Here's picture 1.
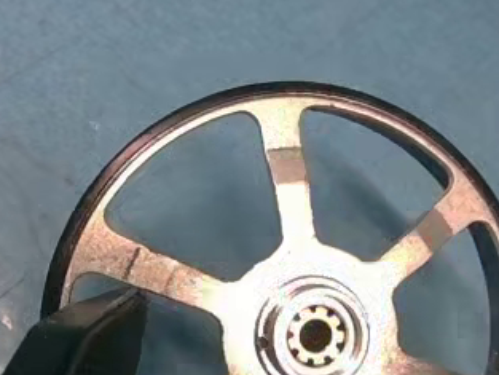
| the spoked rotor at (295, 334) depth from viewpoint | 93 mm |
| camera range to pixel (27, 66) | 147 mm |
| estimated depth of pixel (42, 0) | 155 mm |
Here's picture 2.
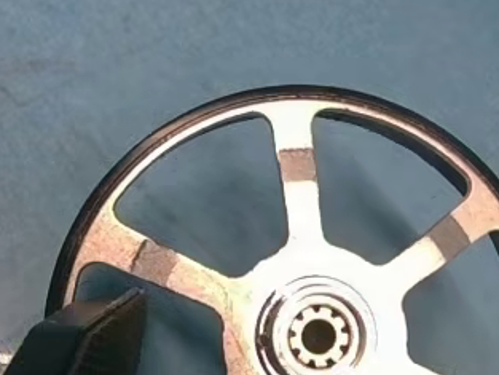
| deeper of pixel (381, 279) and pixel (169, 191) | Pixel (169, 191) |
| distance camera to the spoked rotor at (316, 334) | 93 mm |
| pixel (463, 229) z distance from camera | 99 mm |
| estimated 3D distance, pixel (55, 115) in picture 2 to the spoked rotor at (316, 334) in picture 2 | 75 mm |
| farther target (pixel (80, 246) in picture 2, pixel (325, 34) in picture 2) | Pixel (325, 34) in picture 2 |
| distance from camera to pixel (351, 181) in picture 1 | 157 mm |
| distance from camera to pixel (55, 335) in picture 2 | 76 mm |
